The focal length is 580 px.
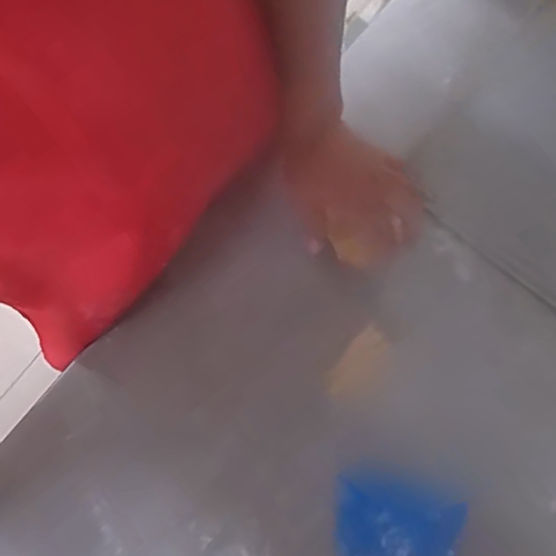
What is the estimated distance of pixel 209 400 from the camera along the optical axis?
0.625 m

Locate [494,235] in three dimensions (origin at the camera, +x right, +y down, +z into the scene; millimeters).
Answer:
(256, -53, 718)

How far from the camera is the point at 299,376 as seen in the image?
637mm

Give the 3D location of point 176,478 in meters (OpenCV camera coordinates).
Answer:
(-0.107, 0.206, 0.601)

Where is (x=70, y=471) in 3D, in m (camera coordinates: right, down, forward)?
(-0.219, 0.203, 0.600)

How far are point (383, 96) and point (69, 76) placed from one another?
0.561m

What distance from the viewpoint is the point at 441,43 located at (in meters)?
0.737

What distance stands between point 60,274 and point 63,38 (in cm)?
27.4

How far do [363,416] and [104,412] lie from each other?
0.273 m

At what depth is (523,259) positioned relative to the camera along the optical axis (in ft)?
2.326

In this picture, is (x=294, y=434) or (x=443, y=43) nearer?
(x=294, y=434)

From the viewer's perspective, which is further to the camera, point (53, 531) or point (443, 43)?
point (443, 43)

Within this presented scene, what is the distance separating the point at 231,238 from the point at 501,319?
0.313 metres

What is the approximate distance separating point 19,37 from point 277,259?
44.8 cm

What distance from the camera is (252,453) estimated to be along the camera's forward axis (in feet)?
2.038

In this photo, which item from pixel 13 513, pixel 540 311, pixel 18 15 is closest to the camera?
pixel 18 15

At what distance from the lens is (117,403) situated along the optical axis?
604mm

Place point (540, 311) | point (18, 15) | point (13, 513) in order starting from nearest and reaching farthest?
1. point (18, 15)
2. point (13, 513)
3. point (540, 311)

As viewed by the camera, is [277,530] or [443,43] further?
[443,43]

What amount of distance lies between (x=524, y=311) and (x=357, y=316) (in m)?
0.193

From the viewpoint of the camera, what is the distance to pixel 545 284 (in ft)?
2.278

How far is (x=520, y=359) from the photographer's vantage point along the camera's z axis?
2.206 ft

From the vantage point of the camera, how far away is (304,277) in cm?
64.4
